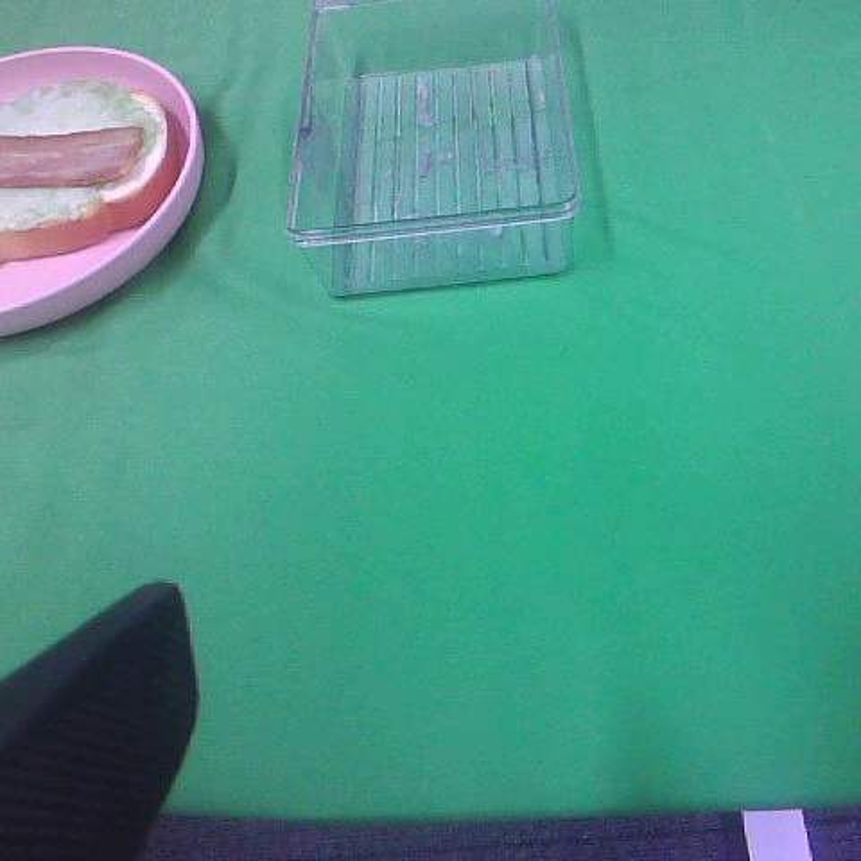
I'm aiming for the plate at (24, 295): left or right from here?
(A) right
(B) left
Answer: B
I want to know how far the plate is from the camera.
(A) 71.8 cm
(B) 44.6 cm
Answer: B
